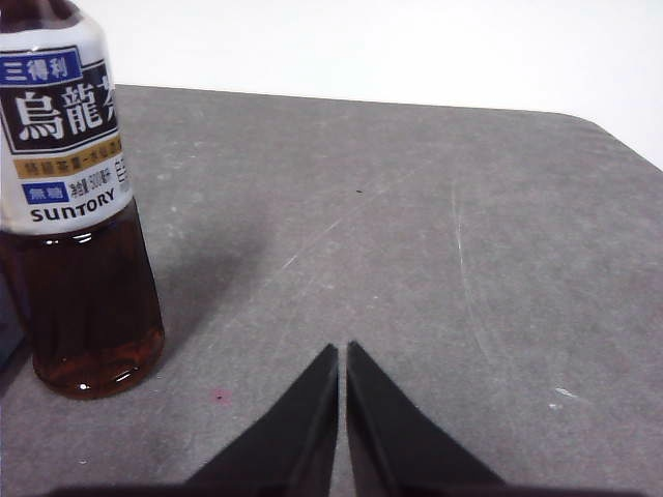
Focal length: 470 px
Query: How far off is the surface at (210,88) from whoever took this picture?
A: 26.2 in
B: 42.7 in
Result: A
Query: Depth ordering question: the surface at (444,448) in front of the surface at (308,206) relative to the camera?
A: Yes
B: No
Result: A
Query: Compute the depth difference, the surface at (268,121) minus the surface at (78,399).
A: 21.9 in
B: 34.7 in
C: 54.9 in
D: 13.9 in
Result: D
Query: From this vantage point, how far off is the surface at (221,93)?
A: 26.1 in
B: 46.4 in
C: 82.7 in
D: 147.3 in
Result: A
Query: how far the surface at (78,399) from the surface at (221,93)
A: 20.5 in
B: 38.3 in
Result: A
